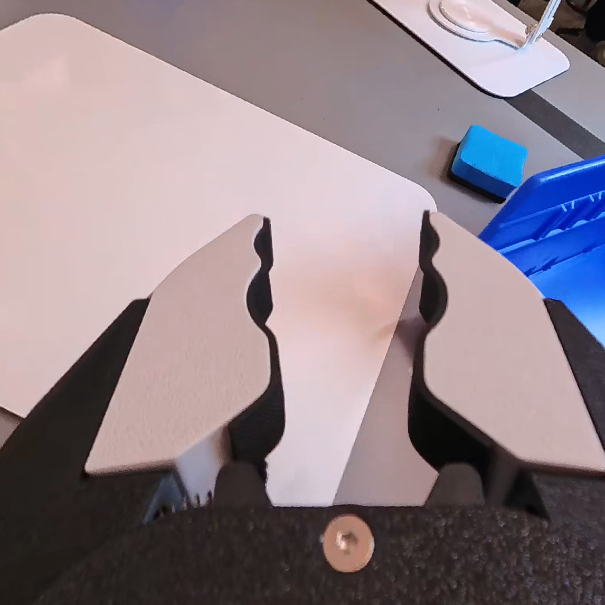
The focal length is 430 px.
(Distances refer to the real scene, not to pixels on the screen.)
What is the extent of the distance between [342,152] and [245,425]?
0.852 feet

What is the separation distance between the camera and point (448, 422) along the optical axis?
69mm

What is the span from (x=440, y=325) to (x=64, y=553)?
0.066m

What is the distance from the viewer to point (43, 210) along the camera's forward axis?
0.238 meters

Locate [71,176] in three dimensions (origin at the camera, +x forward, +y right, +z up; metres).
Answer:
(0.250, -0.129, 0.074)

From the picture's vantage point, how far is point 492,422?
67 millimetres

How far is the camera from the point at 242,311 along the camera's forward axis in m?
0.092

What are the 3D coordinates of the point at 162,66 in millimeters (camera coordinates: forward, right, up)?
(305, -101, 175)

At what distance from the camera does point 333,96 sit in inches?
12.74

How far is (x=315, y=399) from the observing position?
216 millimetres

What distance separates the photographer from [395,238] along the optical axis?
268 millimetres

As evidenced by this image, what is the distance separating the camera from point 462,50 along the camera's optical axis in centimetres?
38.6

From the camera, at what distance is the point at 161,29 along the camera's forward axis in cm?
32.5

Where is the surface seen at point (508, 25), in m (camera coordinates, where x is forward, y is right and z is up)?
(0.421, 0.235, 0.316)
